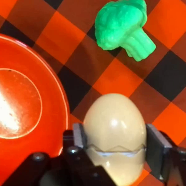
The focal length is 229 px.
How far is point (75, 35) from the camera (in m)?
0.247
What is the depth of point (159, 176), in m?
0.141
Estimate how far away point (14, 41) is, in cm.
20.1
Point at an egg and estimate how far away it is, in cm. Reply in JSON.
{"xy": [115, 133], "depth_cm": 14.4}
